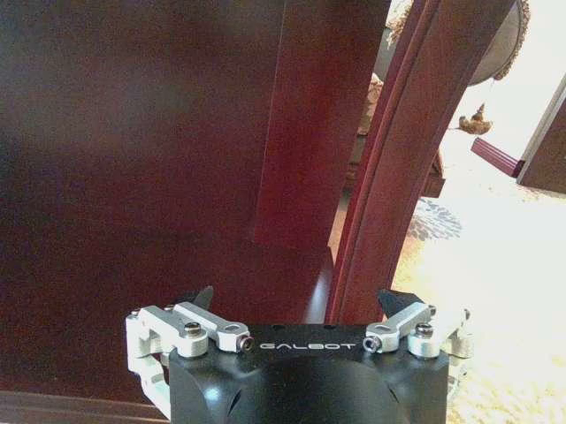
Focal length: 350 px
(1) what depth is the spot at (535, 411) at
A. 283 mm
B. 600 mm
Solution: B
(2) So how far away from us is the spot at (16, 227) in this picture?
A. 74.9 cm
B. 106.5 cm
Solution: A
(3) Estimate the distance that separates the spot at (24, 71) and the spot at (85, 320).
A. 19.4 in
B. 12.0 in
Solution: A
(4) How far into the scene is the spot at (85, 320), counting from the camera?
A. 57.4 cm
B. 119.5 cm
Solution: A
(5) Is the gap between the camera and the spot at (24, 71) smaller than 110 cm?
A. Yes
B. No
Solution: A
